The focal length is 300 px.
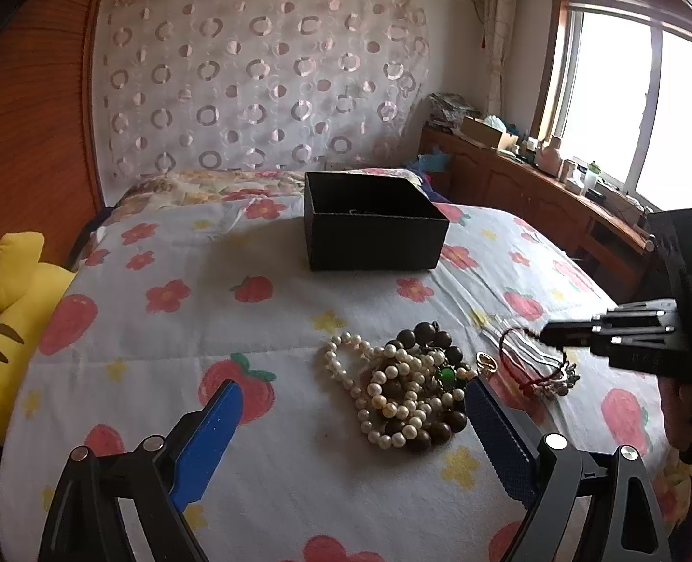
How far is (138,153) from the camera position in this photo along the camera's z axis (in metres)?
1.524

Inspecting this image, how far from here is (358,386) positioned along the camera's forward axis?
0.568 feet

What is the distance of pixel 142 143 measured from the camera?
58.78 inches

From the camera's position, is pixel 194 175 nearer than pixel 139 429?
No

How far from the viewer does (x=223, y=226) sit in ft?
1.064

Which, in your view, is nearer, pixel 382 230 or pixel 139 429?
pixel 139 429

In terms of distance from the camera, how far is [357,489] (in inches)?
4.84

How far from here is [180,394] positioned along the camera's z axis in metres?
0.153

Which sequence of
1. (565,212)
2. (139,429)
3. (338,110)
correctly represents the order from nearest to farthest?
(139,429), (565,212), (338,110)

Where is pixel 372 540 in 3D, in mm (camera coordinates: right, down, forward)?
(12, 123, 101)

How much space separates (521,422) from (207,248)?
30.3 centimetres

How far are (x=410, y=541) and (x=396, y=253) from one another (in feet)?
0.751

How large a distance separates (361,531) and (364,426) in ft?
0.197

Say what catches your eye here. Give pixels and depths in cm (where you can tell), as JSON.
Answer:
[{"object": "yellow plush toy", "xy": [3, 329]}, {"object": "open black box", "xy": [372, 227], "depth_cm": 24.9}, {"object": "gold ring", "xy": [486, 360]}, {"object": "red braided bracelet", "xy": [532, 363]}, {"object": "patterned curtain", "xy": [259, 83], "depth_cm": 156.0}, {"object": "wooden sideboard", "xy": [539, 198], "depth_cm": 124.3}]

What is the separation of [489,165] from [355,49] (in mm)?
1185

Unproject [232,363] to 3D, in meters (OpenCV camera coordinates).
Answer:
(-0.074, 0.053, 0.178)

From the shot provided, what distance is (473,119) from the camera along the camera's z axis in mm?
1604

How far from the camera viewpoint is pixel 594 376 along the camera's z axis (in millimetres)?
192
